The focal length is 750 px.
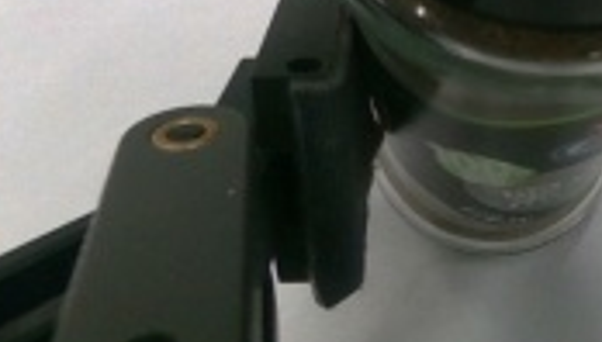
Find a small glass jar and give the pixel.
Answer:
[506, 91]

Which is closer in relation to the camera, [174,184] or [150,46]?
[174,184]

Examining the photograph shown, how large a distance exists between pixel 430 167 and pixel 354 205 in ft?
0.058

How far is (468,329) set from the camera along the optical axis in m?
0.123

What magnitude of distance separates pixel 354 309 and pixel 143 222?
0.085 m

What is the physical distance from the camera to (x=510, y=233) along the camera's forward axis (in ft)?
0.338

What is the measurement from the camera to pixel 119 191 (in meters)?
0.049

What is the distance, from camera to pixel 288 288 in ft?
0.426

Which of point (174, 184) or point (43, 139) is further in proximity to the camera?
point (43, 139)

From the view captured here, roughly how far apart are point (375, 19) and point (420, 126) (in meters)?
0.021

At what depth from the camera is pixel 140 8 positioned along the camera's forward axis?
15.0cm

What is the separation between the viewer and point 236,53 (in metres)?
0.144

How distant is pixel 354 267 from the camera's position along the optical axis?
6.9 cm

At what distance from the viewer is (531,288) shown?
0.123 meters

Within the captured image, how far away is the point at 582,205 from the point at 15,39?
0.109m

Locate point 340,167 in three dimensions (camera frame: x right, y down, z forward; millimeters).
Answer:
(3, 0, 62)

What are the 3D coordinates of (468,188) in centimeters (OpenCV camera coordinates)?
(1.9, 0.2, 8.2)

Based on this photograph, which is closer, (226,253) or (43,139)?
(226,253)
